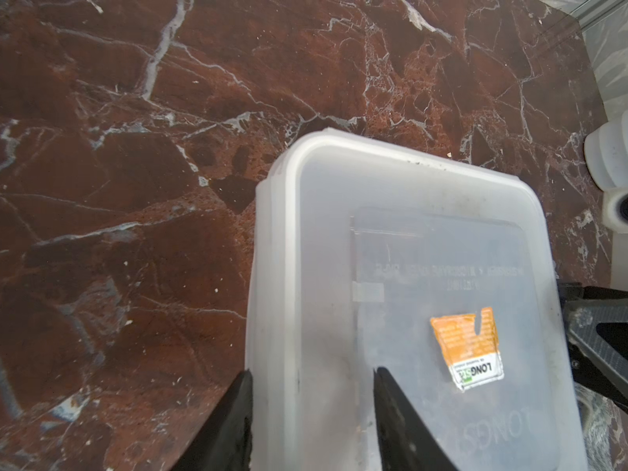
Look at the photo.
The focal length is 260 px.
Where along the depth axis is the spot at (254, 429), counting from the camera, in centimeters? 8.9 cm
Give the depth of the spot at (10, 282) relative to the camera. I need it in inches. 4.7 in
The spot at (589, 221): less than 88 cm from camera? Yep
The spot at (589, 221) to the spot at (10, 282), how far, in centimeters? 57.9 cm
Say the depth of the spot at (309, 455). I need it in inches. 3.3 in
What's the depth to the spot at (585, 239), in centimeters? 35.4 cm
